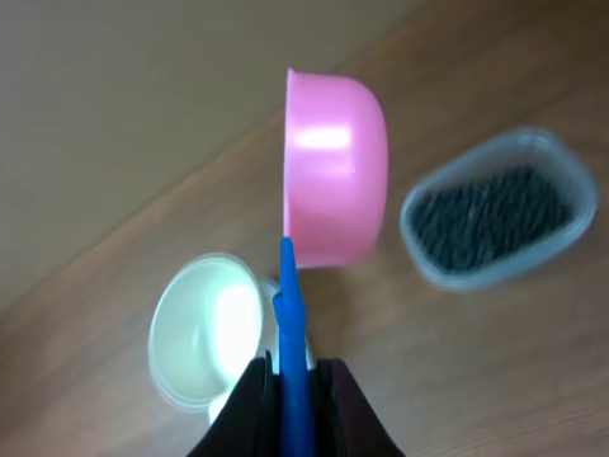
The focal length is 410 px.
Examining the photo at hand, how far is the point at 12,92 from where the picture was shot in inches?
20.50

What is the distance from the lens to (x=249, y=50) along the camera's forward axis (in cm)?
57.5

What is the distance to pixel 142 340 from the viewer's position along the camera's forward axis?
2.142ft

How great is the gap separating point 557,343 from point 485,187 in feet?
0.53

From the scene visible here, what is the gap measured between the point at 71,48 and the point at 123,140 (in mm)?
159

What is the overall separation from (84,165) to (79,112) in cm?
10.6

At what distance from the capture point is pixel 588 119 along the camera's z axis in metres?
0.43

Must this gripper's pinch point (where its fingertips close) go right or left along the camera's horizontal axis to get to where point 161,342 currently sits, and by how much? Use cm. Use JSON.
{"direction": "left", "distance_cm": 17.4}

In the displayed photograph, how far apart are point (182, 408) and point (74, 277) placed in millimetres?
404

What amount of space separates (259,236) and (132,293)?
0.27 metres

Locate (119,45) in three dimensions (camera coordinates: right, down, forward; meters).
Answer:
(-0.234, -0.232, 0.515)

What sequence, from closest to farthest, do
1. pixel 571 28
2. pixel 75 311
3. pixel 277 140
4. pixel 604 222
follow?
pixel 604 222, pixel 571 28, pixel 277 140, pixel 75 311

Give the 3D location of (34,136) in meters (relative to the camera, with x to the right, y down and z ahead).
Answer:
(-0.388, -0.132, 0.583)

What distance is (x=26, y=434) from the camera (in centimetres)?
72.2

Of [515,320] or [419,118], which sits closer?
[515,320]

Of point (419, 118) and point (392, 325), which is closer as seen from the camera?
point (392, 325)

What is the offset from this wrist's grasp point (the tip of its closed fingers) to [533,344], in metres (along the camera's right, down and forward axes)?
(0.219, 0.076, 0.297)

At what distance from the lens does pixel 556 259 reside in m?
0.41

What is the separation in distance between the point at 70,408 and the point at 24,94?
0.51 metres

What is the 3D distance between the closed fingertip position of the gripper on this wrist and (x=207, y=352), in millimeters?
465

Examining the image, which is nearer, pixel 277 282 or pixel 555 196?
pixel 555 196

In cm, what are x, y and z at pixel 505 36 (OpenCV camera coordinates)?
(25.3, -24.1, 51.5)

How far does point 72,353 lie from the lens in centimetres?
73.0

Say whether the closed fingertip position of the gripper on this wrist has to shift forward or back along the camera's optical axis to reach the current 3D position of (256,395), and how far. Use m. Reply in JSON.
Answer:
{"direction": "back", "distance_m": 0.022}

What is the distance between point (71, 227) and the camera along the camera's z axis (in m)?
0.76

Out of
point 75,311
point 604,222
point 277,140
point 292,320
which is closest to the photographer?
point 292,320

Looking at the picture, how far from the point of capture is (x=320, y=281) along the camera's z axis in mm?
529
